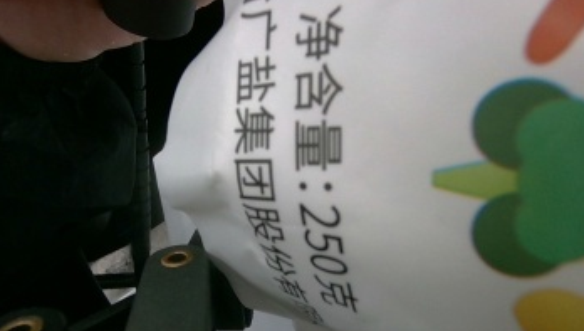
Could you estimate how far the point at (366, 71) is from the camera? 2.2 inches
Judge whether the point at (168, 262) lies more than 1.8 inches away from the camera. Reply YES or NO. YES
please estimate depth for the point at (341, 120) 2.3 inches
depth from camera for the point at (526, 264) 1.9 inches
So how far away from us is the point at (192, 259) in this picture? 3.5 inches
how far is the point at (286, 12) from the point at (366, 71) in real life 0.8 inches
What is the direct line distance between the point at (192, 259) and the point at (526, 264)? 2.7 inches
